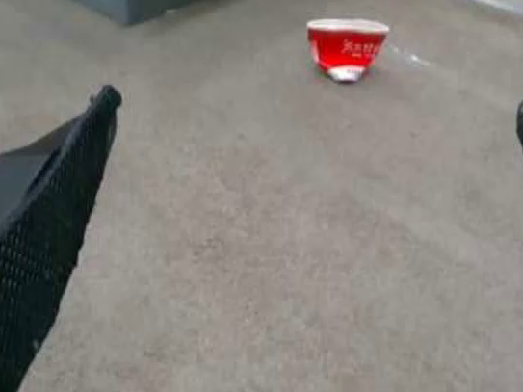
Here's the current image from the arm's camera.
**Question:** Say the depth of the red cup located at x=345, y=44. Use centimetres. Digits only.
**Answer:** 90.2

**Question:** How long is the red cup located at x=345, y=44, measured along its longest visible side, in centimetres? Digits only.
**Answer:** 13.1

